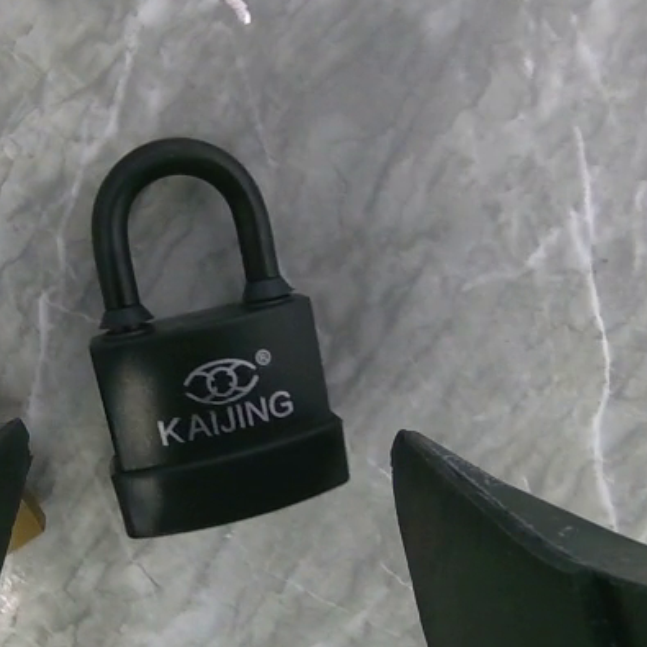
Without touching the camera, which way should the black padlock be moved sideways so that it's centred horizontally in the frame?
right
Is the black padlock less than 10 cm wide from edge to edge?
yes
